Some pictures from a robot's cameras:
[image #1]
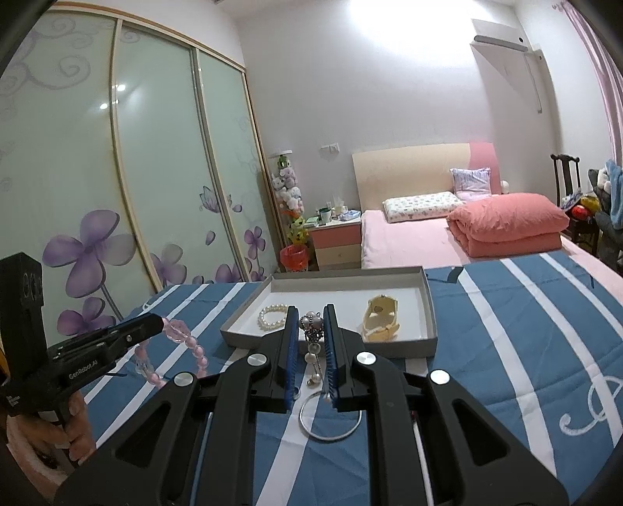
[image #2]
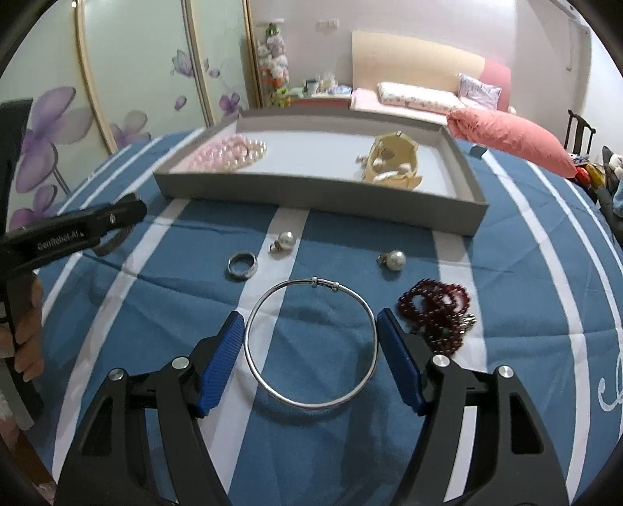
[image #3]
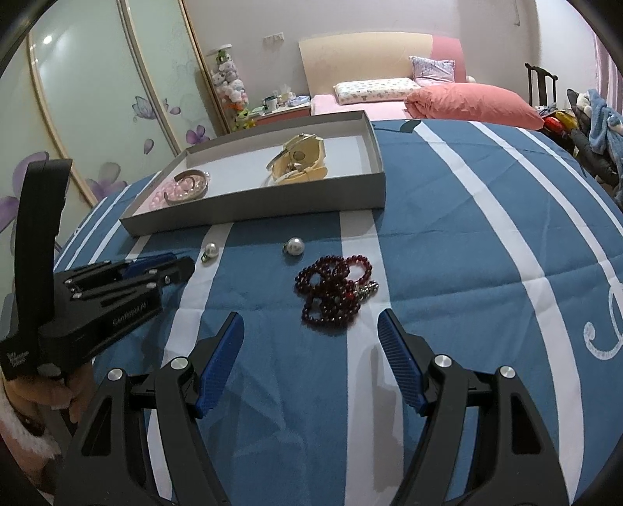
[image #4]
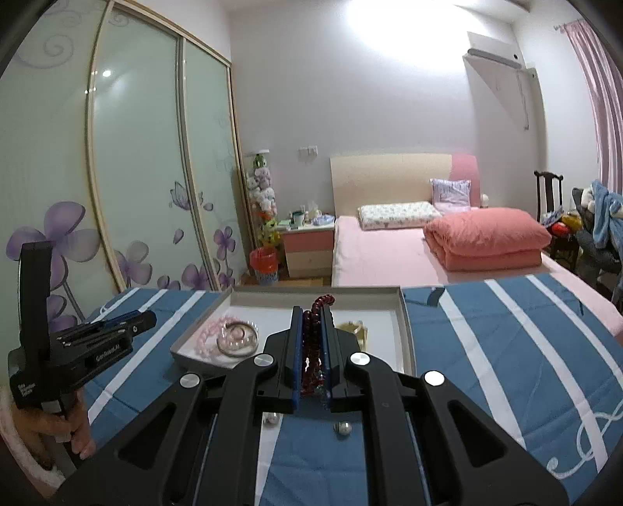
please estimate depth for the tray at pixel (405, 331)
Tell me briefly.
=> 31 cm, roughly.
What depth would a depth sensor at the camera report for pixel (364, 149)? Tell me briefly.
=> Roughly 205 cm.
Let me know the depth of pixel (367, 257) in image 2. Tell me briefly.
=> About 16 cm.
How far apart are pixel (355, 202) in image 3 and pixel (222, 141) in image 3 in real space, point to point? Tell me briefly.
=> I get 30 cm.
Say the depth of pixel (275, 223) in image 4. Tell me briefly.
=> 222 cm or so.
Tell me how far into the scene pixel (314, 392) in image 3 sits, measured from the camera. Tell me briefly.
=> Approximately 11 cm.
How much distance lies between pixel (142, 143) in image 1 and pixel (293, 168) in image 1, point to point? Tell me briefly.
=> Estimated: 157 cm.
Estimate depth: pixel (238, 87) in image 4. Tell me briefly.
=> 197 cm from the camera.
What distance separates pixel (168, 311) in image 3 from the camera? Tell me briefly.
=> It's roughly 17 cm from the lens.
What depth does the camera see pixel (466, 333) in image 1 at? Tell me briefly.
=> Estimated at 28 cm.
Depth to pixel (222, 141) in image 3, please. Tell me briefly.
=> 37 cm, roughly.
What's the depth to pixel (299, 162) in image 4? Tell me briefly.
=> It's roughly 218 cm from the lens.
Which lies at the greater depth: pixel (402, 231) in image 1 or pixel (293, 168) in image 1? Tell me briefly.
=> That's pixel (293, 168) in image 1.
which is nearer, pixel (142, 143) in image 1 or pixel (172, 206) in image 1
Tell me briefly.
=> Pixel (142, 143) in image 1 is nearer the lens.
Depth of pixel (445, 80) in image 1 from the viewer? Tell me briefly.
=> Maybe 162 cm.
